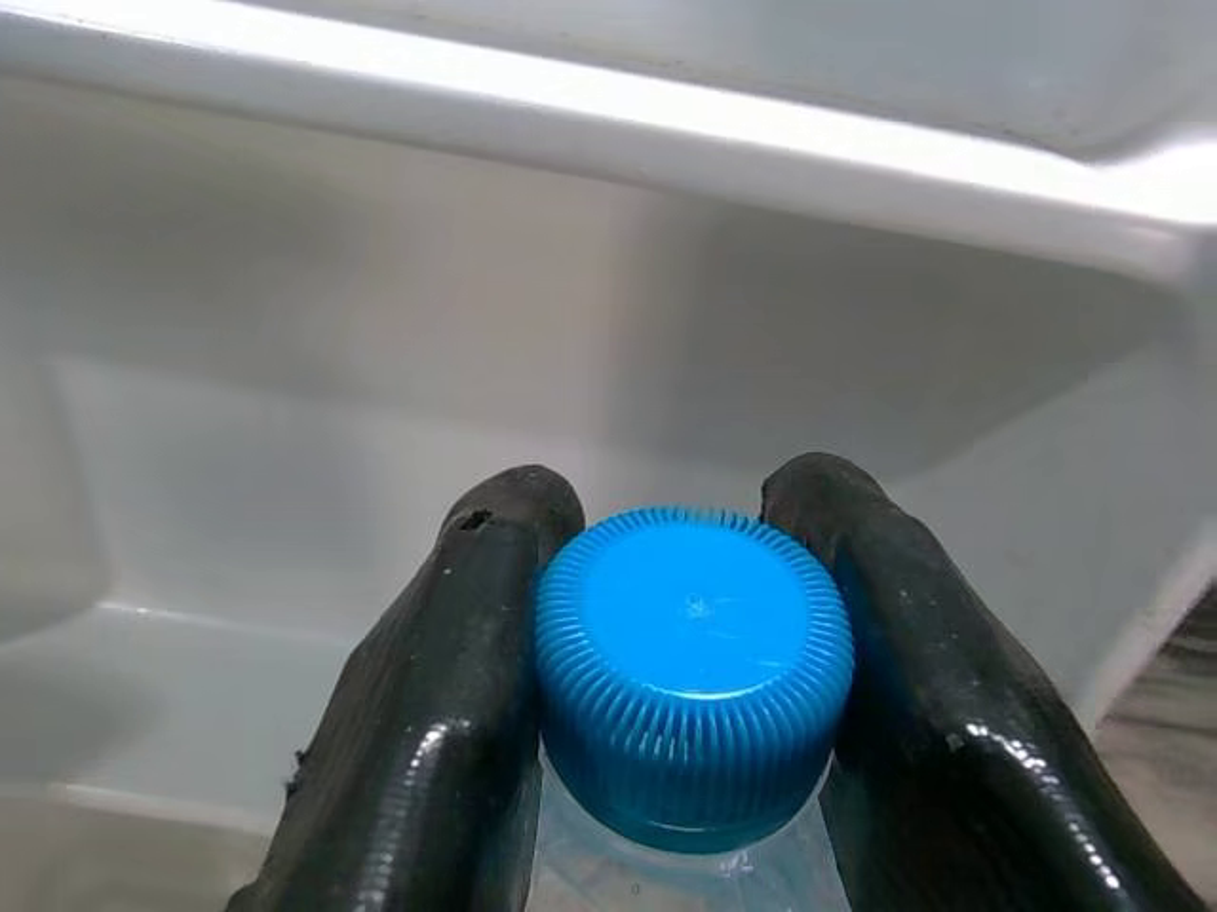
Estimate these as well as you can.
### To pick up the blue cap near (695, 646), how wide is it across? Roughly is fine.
3 cm.

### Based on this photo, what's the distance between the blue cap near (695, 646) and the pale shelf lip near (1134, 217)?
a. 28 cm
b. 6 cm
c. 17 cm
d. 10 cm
d

